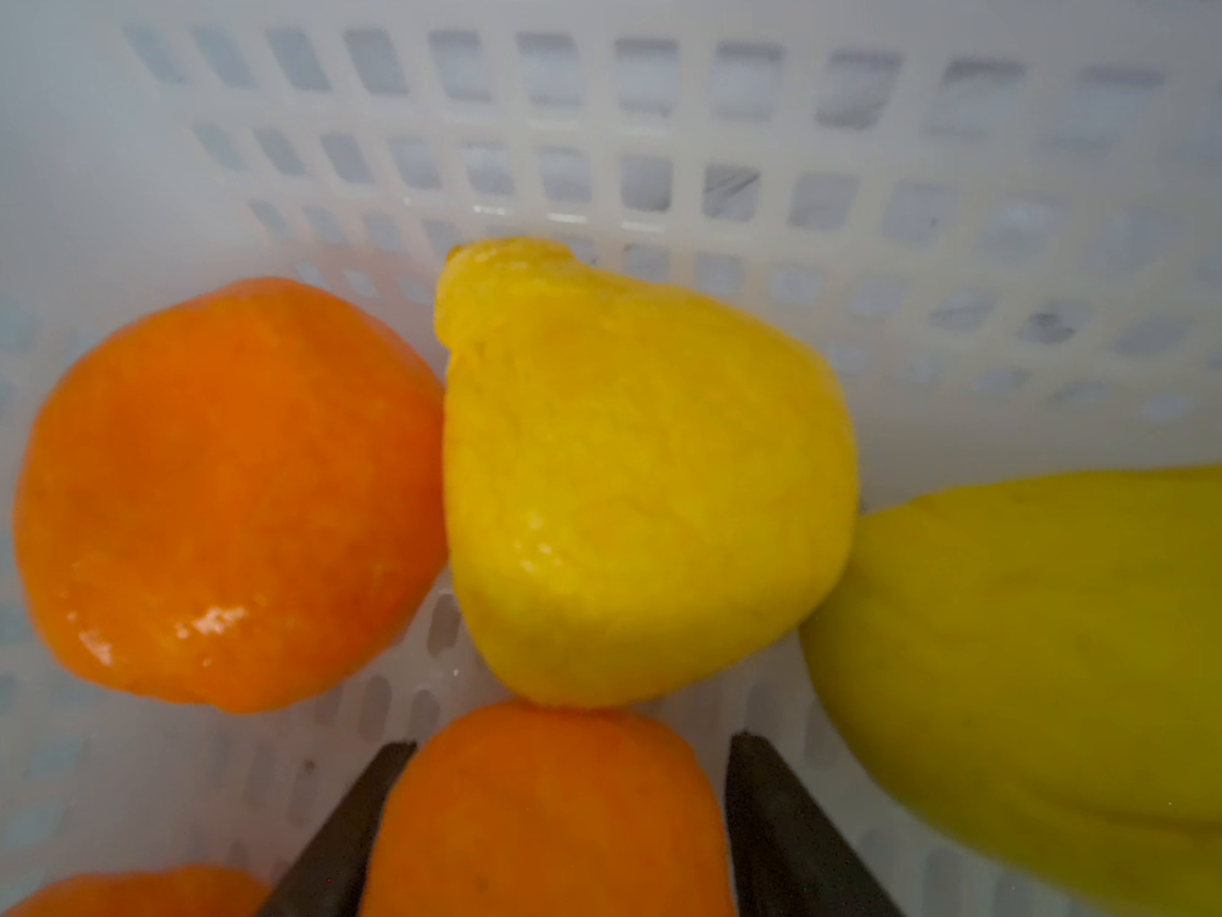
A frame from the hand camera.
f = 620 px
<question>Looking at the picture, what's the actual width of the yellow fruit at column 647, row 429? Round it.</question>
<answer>The real-world width of the yellow fruit at column 647, row 429 is close to 5 cm.</answer>
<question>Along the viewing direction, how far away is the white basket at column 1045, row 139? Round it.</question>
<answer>Seen from the camera, the white basket at column 1045, row 139 lies at a depth of 6 cm.</answer>
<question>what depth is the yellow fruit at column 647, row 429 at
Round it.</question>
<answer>From the viewpoint of this photo, the yellow fruit at column 647, row 429 is 6 cm away.</answer>
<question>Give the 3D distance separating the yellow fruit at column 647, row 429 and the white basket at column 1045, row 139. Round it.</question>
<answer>The actual distance between the yellow fruit at column 647, row 429 and the white basket at column 1045, row 139 is close to 5 cm.</answer>
